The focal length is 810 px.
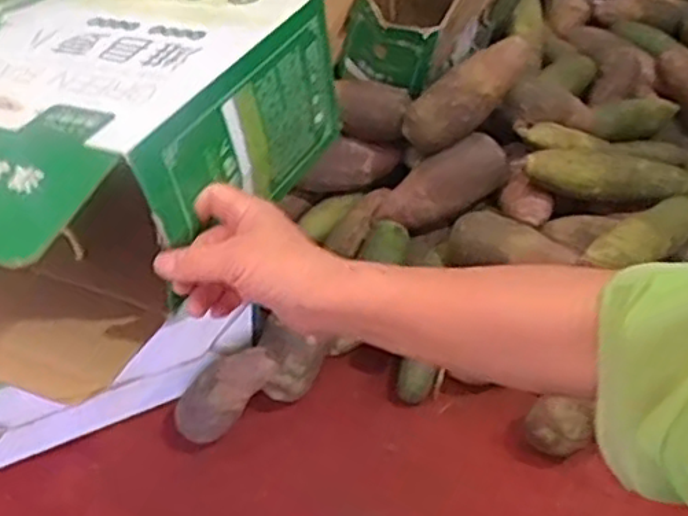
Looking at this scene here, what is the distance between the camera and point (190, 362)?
2.935ft

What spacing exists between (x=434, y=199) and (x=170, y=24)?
44.9 cm

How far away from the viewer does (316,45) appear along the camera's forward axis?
65.8cm

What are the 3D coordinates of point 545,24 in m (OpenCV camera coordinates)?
(0.343, -0.398, 1.399)

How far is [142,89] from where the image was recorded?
1.794 ft

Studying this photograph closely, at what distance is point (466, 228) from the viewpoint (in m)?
0.938

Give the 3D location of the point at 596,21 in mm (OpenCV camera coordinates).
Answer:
(432, -406, 1412)

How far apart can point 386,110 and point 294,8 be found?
41.9 centimetres

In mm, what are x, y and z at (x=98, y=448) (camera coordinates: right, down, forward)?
(-273, 211, 885)

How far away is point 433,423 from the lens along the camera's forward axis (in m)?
0.955

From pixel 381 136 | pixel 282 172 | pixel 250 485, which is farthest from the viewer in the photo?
pixel 381 136

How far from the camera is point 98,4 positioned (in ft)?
2.233

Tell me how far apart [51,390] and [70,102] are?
19.5 centimetres

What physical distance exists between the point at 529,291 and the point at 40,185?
29.6 cm

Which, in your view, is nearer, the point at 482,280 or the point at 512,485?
the point at 482,280

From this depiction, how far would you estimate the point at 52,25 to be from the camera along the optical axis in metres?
0.653

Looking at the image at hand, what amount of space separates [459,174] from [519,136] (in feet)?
0.345

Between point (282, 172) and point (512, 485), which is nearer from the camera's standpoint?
point (282, 172)

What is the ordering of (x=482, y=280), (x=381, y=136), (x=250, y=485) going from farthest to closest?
(x=381, y=136)
(x=250, y=485)
(x=482, y=280)

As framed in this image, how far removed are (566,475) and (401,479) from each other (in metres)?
0.179

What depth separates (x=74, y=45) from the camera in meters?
0.609

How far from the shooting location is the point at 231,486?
0.864 m

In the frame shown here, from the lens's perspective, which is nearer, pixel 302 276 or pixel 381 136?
pixel 302 276
